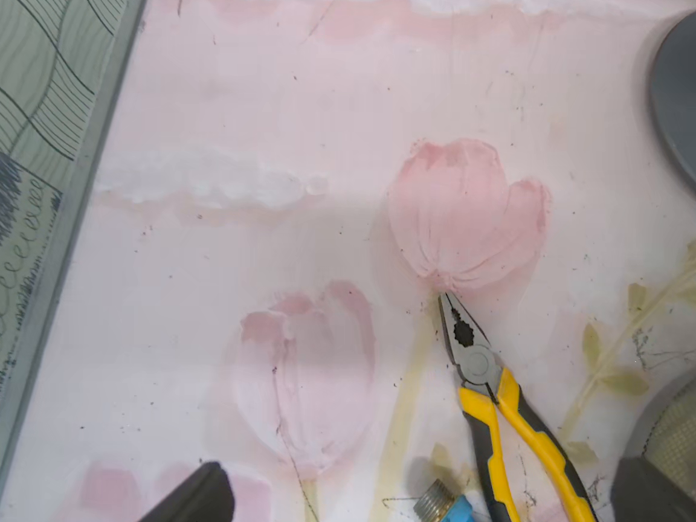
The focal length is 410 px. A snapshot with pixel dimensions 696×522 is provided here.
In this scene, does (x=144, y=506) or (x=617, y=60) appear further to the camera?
(x=617, y=60)

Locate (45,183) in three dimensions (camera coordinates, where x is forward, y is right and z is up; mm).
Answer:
(303, -190, 47)

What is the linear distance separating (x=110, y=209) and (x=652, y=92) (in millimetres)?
389

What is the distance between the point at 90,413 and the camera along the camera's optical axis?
262 mm

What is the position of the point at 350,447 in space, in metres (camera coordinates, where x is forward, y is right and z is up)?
(0.236, 0.003, -0.099)

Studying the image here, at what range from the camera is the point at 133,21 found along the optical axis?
0.35 meters

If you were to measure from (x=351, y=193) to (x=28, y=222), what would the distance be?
19.9 centimetres

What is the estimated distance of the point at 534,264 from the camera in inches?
9.89

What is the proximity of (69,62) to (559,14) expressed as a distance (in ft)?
1.20

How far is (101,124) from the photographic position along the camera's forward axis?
324mm

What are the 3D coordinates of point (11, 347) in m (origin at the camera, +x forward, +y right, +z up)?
(0.288, -0.197, -0.049)

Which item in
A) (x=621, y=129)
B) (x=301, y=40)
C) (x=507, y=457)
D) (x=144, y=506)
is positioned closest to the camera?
(x=507, y=457)

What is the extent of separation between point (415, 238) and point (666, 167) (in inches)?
7.52

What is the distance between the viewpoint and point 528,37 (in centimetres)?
30.3

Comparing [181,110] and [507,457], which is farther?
[181,110]

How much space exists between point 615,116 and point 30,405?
1.364 feet

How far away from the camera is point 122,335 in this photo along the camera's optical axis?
0.27 metres

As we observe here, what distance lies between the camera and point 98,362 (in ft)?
0.89

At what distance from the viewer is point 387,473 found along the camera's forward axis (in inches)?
9.03

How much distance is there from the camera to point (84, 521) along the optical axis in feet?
0.81

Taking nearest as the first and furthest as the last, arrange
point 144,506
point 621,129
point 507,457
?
point 507,457 < point 144,506 < point 621,129

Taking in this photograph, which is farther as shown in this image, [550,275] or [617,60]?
[617,60]

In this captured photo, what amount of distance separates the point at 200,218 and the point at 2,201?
0.345 feet
